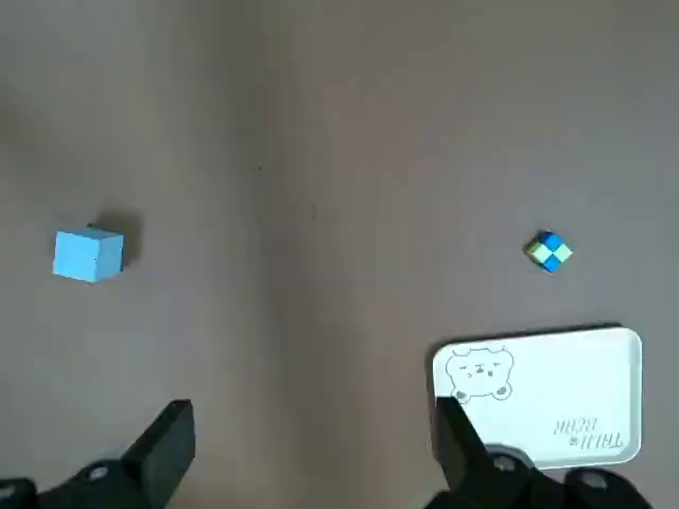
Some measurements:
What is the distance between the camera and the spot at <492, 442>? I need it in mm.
637 mm, roughly.
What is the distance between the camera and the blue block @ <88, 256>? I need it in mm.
544 mm, roughly.
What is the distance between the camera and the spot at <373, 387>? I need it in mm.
627 mm, roughly.
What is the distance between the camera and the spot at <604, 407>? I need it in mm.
623 mm, roughly.
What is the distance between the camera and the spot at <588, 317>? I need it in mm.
602 mm, roughly.
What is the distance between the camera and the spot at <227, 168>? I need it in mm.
576 mm, roughly.
